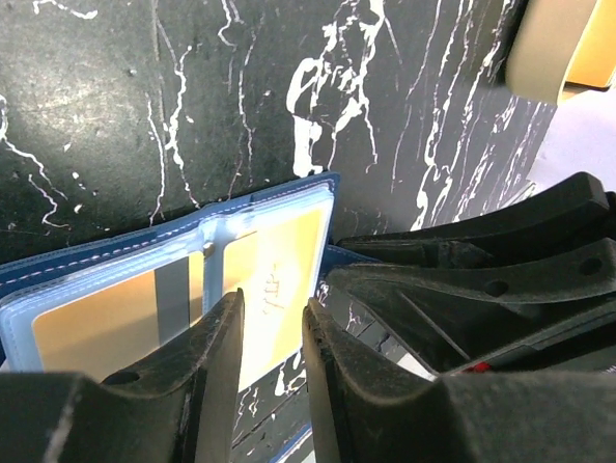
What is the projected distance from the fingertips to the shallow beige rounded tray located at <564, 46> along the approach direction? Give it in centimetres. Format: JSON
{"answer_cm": 19.5}

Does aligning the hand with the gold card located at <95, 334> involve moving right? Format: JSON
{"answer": false}

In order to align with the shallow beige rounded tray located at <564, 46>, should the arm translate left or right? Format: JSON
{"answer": "right"}

